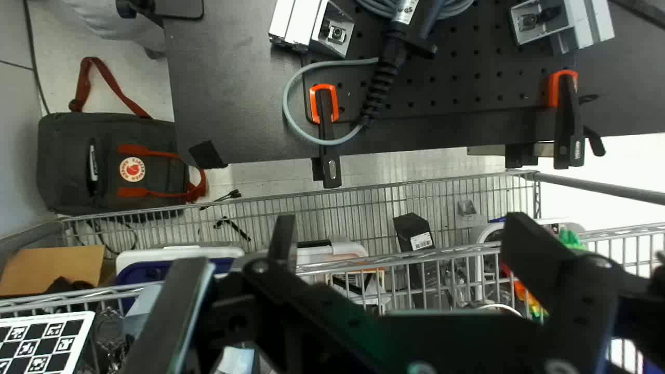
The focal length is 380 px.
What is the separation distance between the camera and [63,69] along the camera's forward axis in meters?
1.12

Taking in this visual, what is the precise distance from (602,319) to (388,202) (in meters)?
1.12

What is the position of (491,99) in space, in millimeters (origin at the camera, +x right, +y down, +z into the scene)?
(180, -102, 437)

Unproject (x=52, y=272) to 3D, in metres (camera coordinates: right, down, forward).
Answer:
(-0.659, 0.196, 0.892)

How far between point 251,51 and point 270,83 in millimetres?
40

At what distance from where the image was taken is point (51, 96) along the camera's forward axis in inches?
44.37

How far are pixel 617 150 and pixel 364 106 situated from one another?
47.98 inches

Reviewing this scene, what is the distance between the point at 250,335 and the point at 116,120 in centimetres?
115.8

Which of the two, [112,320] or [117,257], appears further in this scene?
[117,257]

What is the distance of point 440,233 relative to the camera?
1.20 meters

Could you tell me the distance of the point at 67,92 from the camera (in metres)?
1.13

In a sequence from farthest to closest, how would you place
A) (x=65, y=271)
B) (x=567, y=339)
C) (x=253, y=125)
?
(x=65, y=271), (x=253, y=125), (x=567, y=339)

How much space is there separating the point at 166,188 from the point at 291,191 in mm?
370

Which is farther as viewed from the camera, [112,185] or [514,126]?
[112,185]

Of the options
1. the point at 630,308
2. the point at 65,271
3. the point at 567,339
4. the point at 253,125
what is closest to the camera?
the point at 567,339

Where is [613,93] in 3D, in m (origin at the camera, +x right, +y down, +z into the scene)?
(0.332, -0.113, 0.454)

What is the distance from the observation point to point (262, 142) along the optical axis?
42.8cm

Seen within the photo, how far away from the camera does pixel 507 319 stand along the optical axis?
9.5cm

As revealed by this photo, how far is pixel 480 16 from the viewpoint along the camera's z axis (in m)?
0.43

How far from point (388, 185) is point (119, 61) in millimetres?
888

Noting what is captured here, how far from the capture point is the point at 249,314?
0.12 metres

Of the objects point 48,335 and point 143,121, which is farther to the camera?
point 143,121

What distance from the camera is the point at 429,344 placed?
7.5 cm
